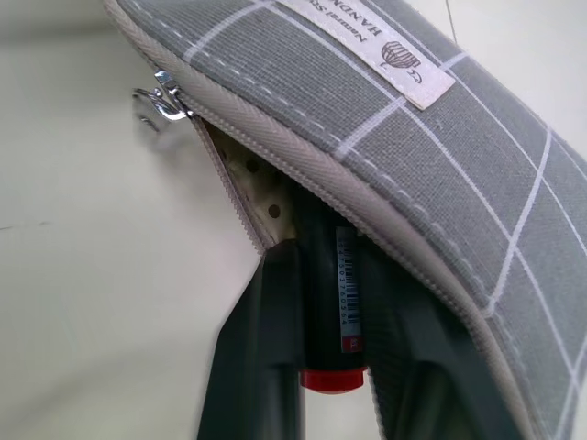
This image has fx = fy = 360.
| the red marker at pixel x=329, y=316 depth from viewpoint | 79 mm |
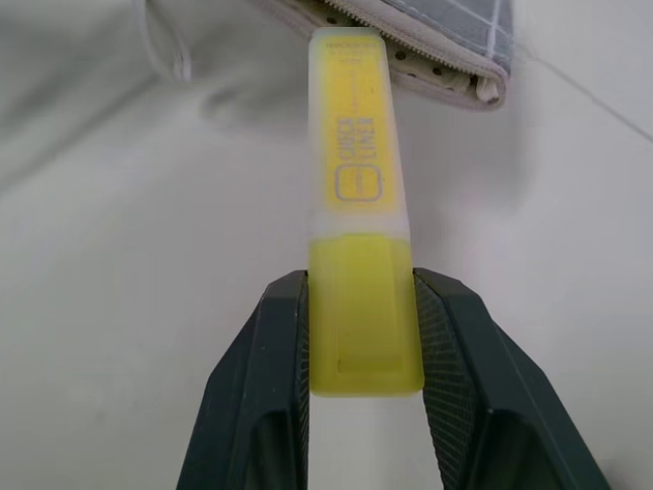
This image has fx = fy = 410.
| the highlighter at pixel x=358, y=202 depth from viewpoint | 99 mm |
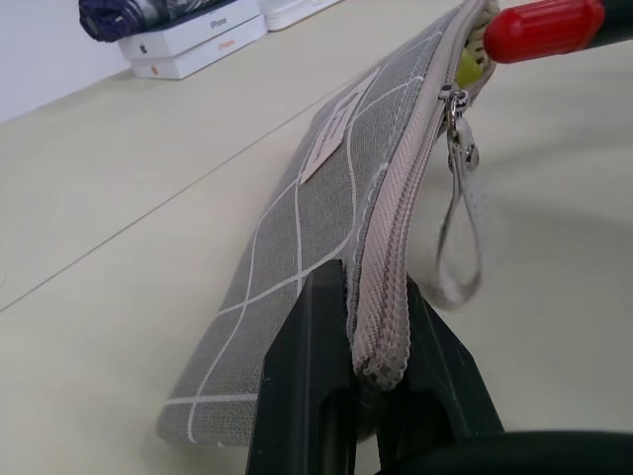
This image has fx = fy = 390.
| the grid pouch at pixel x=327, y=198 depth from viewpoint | 131 mm |
